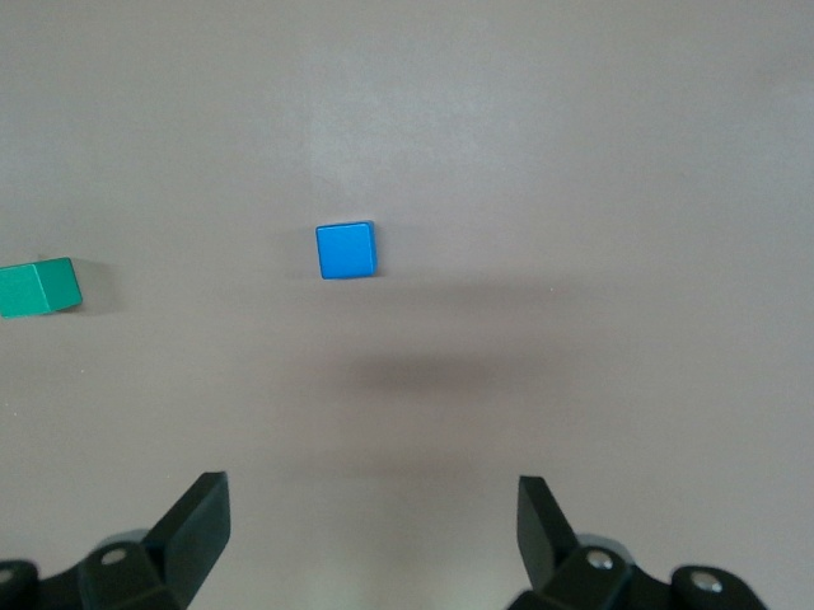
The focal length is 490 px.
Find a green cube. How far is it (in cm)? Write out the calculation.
Location: (41, 286)
Opposite edges: (33, 263), (42, 313)
Span in pixels = sqrt((42 - 33)^2 + (313 - 263)^2) = 51 px
Actual span: about 4.9 cm
Distance from the camera = focal length * actual span / span in pixels = 490 * 4.9 / 51 = 47.1 cm
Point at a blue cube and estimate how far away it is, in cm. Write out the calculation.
Location: (346, 247)
Opposite edges: (318, 254), (376, 247)
Span in pixels = sqrt((376 - 318)^2 + (254 - 247)^2) = 58 px
Actual span: about 5.5 cm
Distance from the camera = focal length * actual span / span in pixels = 490 * 5.5 / 58 = 46.5 cm
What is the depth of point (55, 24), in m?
0.465
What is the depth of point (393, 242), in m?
0.503
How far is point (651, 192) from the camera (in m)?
0.488
